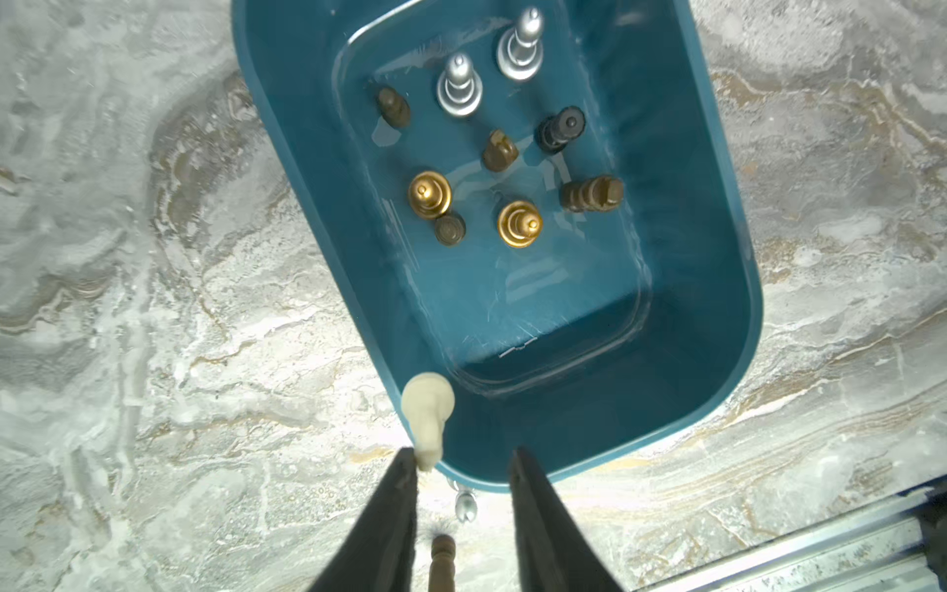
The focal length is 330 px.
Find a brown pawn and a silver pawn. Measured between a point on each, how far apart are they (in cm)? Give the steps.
Brown pawn: at (392, 105), depth: about 16.5 cm
Silver pawn: at (458, 83), depth: about 15.5 cm
Difference across the image: about 3.3 cm
Depth difference = 16.5 - 15.5 = 1.0 cm
Straight-line distance = sqrt(difference across the image^2 + depth difference^2) = sqrt(3.3^2 + 1.0^2) = 3.4 cm
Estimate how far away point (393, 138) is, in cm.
18.6
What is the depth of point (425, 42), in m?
0.178
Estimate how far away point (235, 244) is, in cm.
19.7
